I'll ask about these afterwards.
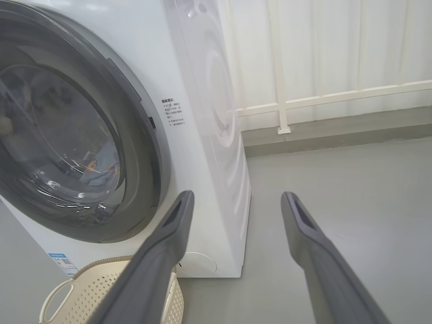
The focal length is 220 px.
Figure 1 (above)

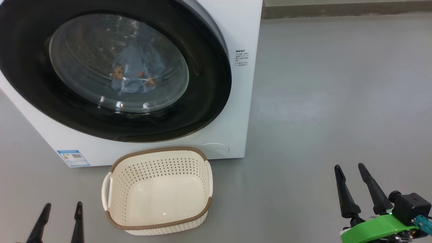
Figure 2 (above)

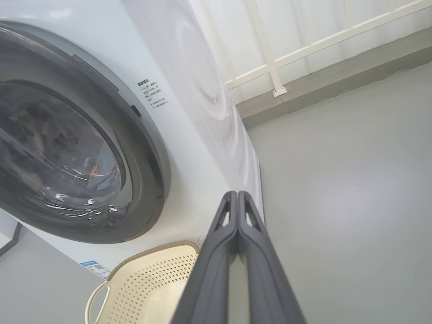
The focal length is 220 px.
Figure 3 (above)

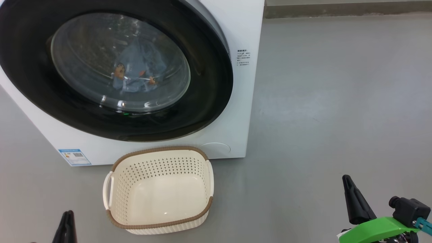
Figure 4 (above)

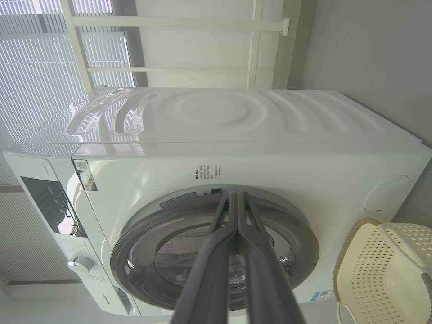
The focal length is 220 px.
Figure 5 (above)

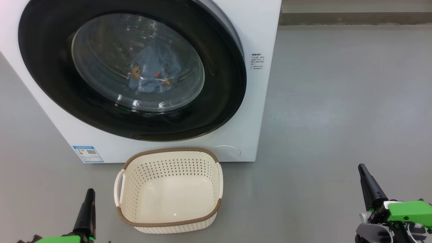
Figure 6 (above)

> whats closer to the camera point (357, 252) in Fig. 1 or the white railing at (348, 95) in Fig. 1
point (357, 252) in Fig. 1
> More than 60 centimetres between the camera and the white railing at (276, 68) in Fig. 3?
yes
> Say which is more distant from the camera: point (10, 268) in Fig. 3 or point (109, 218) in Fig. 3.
point (10, 268) in Fig. 3
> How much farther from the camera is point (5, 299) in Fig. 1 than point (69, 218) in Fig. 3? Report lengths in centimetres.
20.0
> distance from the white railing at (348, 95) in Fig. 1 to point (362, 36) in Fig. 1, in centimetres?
28.6
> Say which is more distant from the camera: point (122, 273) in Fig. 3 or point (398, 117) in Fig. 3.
point (398, 117) in Fig. 3
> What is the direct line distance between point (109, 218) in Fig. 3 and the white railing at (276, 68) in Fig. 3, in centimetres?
111.7
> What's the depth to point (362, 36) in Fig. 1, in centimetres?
110.2
